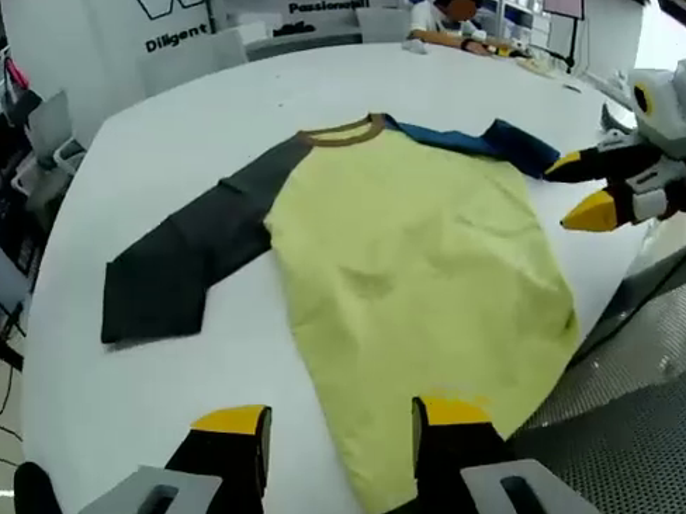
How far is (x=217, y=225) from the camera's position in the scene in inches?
11.71

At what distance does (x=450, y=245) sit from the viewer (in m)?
0.262

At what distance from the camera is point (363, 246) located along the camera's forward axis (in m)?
0.266

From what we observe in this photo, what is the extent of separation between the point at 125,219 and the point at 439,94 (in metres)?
0.629

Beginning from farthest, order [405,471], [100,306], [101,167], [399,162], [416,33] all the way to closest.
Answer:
1. [416,33]
2. [101,167]
3. [399,162]
4. [100,306]
5. [405,471]

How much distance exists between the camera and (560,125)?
0.511 metres

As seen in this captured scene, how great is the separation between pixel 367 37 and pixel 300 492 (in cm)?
209.1

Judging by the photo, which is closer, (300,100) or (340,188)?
(340,188)

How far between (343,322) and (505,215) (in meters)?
0.215

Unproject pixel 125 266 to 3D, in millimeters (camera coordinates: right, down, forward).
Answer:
(-236, 8, 263)

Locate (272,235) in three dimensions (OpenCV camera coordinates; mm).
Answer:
(-65, -20, 269)

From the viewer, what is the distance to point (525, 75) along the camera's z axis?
846 mm

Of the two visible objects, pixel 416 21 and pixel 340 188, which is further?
pixel 416 21

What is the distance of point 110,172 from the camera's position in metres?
0.424

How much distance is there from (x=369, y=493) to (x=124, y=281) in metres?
0.293

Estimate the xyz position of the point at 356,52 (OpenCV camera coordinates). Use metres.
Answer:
(0.059, -0.724, 0.876)

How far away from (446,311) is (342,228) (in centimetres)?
12.3

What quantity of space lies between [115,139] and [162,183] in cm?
39.4

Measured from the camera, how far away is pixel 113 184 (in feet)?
1.280

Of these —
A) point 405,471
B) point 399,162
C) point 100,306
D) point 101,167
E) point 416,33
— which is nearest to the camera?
point 405,471

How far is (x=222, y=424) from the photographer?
3.09 inches

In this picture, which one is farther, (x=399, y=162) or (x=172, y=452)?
(x=399, y=162)

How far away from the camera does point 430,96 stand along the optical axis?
0.547 meters
